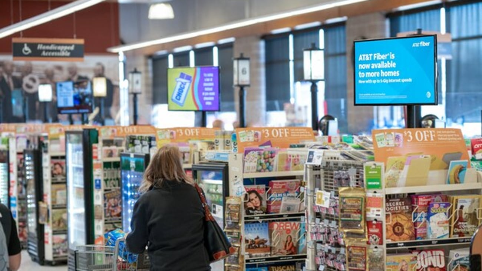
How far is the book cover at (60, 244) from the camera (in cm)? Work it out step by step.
Opposite edges: (59, 234), (60, 257)
True size ≈ 31.8 cm
Apparent size = √((60 - 59)² + (257 - 234)²) = 23 px
Focal length ≈ 820 px
Depth = focal length · true size / apparent size = 820 · 31.8 / 23 = 1133.7 cm
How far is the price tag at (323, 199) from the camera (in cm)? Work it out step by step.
Opposite edges: (323, 190), (323, 207)
True size ≈ 11.6 cm
Apparent size = 207 - 190 = 17 px
Depth = focal length · true size / apparent size = 820 · 11.6 / 17 = 559.5 cm
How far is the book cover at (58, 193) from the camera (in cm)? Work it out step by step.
Opposite edges: (58, 183), (58, 206)
True size ≈ 31.3 cm
Apparent size = 206 - 183 = 23 px
Depth = focal length · true size / apparent size = 820 · 31.3 / 23 = 1115.9 cm
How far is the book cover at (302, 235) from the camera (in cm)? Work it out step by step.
Opposite edges: (302, 221), (302, 253)
True size ≈ 27.7 cm
Apparent size = 253 - 221 = 32 px
Depth = focal length · true size / apparent size = 820 · 27.7 / 32 = 709.8 cm
